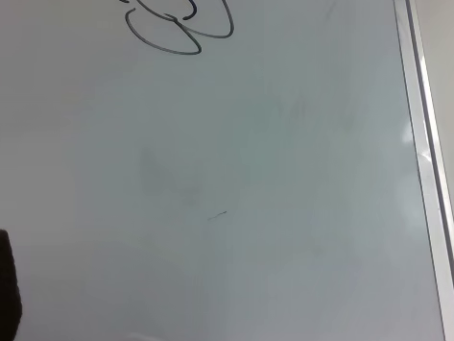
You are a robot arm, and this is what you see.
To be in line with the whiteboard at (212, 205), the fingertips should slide 2 cm left.
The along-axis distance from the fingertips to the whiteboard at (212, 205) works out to 27 cm.
